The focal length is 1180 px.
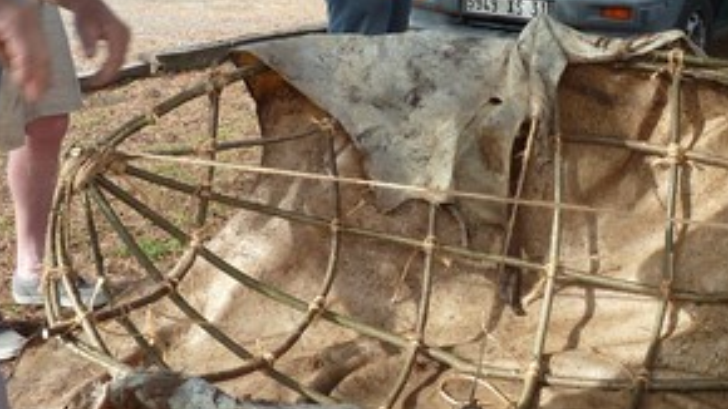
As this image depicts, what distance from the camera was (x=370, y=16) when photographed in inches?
169

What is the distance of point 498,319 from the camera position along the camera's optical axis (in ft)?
11.5

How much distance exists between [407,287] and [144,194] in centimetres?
172

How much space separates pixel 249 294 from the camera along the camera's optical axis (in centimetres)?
348

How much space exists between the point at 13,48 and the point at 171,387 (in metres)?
1.13

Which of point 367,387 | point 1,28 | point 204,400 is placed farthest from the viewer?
point 367,387

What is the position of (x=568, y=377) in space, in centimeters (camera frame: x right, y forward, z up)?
(56, 320, -47)

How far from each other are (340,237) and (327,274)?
129 millimetres

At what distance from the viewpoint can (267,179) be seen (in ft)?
12.3

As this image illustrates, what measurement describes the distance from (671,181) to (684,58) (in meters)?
0.39

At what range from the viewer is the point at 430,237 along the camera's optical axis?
11.1ft

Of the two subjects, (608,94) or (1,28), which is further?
(608,94)

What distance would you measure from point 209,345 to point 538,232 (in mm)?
1071

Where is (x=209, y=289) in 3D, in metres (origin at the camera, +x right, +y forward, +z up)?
(-0.46, 3.54, -0.26)

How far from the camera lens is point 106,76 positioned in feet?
6.63

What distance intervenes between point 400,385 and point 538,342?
0.39 m

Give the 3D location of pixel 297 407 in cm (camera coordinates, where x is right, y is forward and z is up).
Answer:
(-14, 245, -42)

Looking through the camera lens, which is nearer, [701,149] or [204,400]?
[204,400]

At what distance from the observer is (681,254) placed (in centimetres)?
344

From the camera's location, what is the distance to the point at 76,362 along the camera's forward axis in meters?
3.07

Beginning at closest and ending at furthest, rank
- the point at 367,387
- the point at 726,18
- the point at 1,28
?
the point at 1,28
the point at 367,387
the point at 726,18

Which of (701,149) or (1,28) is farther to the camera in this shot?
(701,149)

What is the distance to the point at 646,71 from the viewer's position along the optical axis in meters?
3.38
